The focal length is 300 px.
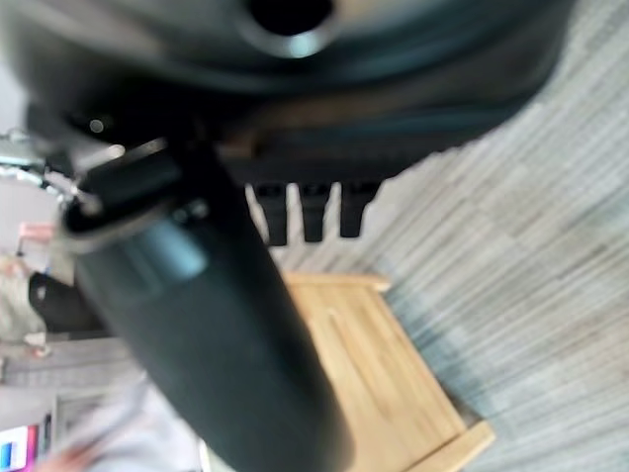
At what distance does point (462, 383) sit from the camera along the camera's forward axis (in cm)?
65.2

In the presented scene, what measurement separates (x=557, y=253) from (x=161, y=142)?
2.207 feet

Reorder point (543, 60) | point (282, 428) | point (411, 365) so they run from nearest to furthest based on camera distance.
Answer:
point (543, 60) → point (282, 428) → point (411, 365)

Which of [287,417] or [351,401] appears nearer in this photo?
[287,417]

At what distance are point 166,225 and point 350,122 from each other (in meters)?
0.044

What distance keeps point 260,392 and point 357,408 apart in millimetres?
457

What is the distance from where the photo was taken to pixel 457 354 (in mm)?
667

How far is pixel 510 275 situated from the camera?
1.957 feet

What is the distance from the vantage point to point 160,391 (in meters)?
0.078

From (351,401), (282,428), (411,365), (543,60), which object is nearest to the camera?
(543,60)

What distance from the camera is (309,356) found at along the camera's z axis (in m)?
0.094

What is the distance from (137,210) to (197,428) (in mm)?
63

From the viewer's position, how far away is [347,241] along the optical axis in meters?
0.965

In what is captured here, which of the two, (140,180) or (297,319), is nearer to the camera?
(140,180)

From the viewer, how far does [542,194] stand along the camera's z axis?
56.8 centimetres

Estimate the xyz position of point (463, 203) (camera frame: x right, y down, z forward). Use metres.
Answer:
(0.336, -0.073, 0.682)

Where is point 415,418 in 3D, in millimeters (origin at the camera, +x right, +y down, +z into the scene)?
(175, 314, 508)

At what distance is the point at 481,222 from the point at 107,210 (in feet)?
2.335

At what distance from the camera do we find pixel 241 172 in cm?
8.1

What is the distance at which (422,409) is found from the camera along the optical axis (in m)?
0.530

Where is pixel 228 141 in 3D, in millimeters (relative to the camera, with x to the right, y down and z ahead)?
(-19, -21, 68)

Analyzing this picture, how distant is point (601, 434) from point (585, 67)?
2.034ft
